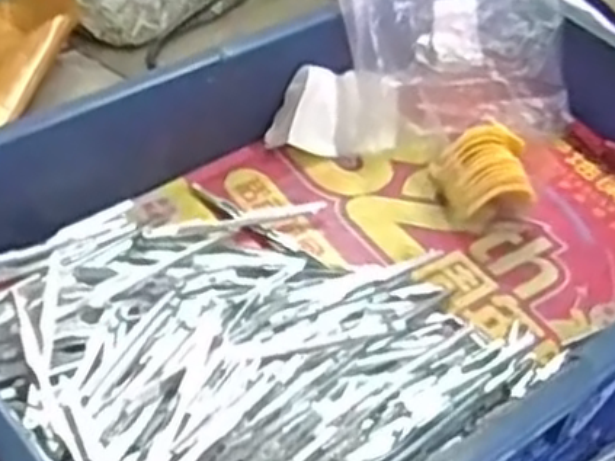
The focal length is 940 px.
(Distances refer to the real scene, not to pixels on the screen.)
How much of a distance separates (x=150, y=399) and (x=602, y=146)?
343 mm

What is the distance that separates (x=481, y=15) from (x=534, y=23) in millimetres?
34

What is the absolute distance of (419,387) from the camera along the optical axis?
45.7cm

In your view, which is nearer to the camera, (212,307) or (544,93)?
(212,307)

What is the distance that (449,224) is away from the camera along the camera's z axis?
559mm

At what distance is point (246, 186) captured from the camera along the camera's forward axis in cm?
57.0

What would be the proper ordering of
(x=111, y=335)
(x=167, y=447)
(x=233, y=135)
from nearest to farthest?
1. (x=167, y=447)
2. (x=111, y=335)
3. (x=233, y=135)

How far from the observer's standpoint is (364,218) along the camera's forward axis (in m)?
0.56

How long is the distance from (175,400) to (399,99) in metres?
0.29

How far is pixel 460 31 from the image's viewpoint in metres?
0.60

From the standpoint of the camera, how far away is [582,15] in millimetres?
607

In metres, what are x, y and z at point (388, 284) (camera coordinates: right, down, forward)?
(0.045, 0.029, 0.512)

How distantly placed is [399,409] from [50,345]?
0.553ft

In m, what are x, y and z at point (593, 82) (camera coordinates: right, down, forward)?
(0.190, -0.098, 0.620)

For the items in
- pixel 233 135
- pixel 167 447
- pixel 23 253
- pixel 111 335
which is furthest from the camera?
pixel 233 135

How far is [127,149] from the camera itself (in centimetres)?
53.8

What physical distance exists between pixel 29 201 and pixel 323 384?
199 millimetres

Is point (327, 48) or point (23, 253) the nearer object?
point (23, 253)

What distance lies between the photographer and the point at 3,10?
693mm

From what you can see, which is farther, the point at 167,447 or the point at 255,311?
the point at 255,311

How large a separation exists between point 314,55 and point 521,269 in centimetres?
18.1

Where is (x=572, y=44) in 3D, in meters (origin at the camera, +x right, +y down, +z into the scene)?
(0.175, -0.123, 0.620)

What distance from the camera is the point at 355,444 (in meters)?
0.40
